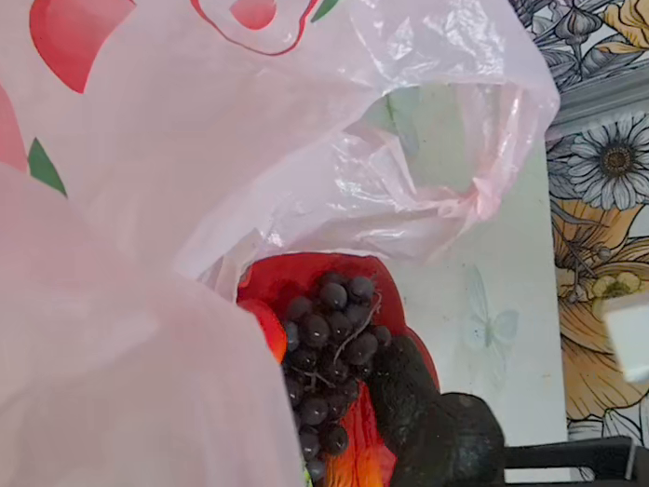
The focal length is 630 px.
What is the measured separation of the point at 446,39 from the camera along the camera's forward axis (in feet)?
0.83

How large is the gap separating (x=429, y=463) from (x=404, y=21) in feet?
0.67

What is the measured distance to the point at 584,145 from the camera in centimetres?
92.4

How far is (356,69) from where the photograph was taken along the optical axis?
23.5 centimetres

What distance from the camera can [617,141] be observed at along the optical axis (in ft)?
2.94

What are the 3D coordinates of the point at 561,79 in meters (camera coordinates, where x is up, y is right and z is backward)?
(0.203, 0.296, -0.886)

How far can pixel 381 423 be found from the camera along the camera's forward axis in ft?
1.47

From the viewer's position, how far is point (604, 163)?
2.956 feet

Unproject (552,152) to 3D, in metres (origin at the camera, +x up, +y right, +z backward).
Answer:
(0.122, 0.305, -0.952)

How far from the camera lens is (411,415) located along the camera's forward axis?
17.39 inches

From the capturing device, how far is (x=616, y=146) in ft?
2.94

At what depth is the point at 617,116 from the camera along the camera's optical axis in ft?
2.96

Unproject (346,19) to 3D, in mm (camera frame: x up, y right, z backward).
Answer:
(77, 6, -234)
